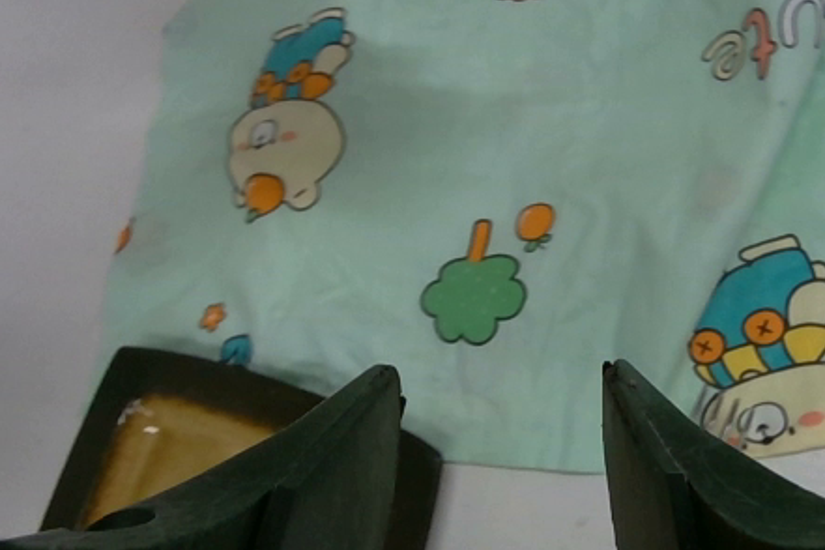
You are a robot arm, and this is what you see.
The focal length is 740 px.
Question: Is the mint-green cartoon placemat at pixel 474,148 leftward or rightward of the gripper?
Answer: left

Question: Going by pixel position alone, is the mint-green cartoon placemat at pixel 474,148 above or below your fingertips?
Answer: above

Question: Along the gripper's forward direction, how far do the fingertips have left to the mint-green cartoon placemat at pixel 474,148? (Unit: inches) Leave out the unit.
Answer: 8.1

